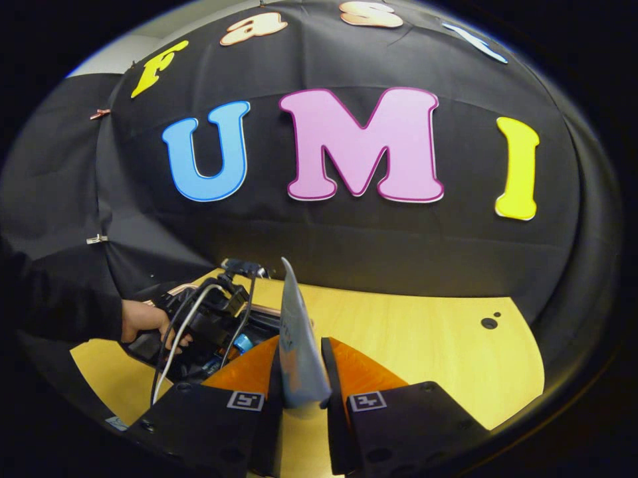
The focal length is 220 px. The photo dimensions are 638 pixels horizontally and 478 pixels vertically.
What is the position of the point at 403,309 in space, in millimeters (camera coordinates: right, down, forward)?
(249, 228, 545)

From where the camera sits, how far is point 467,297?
1.783 ft

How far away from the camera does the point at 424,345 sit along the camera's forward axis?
0.393 meters

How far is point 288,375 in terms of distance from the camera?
8.2 cm

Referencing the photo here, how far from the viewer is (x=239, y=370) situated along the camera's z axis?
0.273 feet

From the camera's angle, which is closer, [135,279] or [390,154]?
[390,154]

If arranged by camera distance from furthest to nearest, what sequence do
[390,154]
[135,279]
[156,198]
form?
[135,279] → [156,198] → [390,154]

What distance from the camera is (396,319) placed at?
1.657 feet

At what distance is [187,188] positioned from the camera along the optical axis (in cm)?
53.4

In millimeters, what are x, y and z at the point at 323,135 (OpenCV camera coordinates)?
(16, -271, 433)

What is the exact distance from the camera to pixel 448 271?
0.518 metres

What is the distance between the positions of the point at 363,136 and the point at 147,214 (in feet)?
2.348

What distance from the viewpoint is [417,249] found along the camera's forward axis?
1.687 feet

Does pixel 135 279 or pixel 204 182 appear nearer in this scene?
pixel 204 182

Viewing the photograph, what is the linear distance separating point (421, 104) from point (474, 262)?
0.486 metres

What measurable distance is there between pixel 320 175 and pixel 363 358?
453 millimetres

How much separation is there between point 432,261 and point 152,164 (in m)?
0.909

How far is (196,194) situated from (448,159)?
2.265ft

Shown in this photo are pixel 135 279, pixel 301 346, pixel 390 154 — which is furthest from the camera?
pixel 135 279

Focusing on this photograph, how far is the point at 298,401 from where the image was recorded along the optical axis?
0.210ft

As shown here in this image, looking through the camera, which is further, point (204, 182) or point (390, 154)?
point (204, 182)

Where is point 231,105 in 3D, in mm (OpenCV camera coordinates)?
(-227, -419, 429)

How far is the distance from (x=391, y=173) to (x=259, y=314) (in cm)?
48.7
